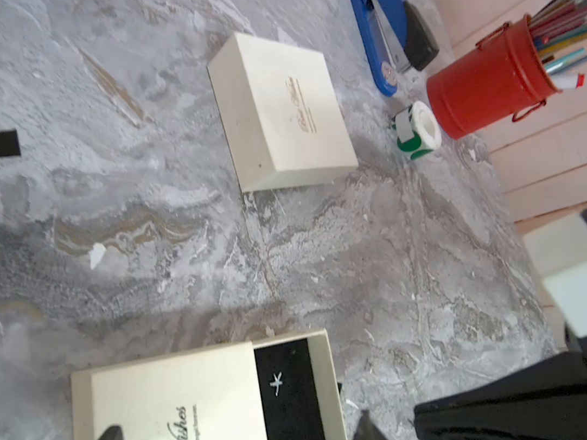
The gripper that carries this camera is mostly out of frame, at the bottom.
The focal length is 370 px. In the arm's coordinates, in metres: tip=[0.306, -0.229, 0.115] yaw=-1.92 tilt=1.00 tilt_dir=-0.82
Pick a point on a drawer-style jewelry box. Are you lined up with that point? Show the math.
Drawer-style jewelry box: pixel (179, 438)
Spot straight below the gripper: (148, 419)
Offset right in the picture ≈ 0.014 m
Offset up in the picture ≈ -0.008 m
Picture right, in the arm's axes = (cos(yaw), sin(yaw)) = (cos(-1.92), sin(-1.92)) = (-0.342, -0.940)
Picture up, in the arm's axes = (-sin(yaw), cos(yaw)) = (0.940, -0.342)
Move = offset right · picture right + offset up · picture up = 0.014 · (-0.342, -0.940) + (-0.008) · (0.940, -0.342) = (-0.012, -0.010) m
Target = tip + move = (0.306, -0.229) + (-0.012, -0.010) = (0.294, -0.239) m
Distance to move = √((-0.012)² + (-0.010)²) = 0.016 m
Lined up (within 0.02 m)? 0.016 < 0.02, so yes
